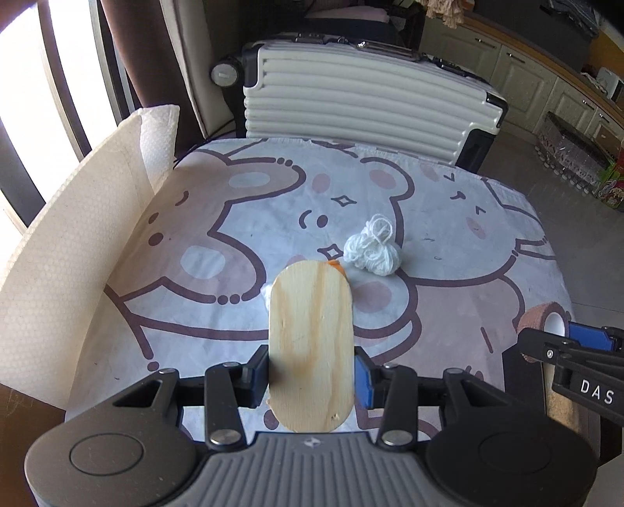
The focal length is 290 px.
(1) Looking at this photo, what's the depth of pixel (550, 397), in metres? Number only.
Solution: 0.211
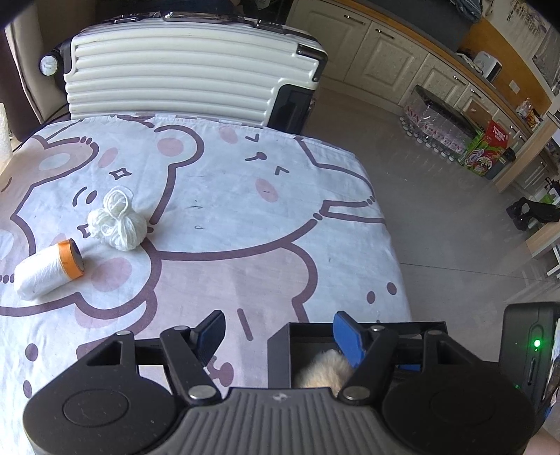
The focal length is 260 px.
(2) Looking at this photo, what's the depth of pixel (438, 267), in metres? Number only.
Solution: 0.600
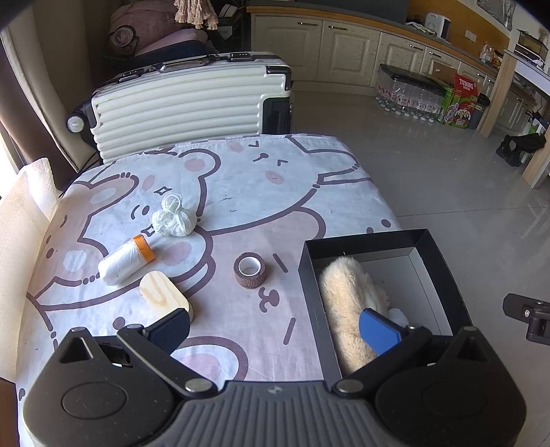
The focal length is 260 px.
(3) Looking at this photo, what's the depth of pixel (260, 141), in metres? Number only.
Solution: 0.538
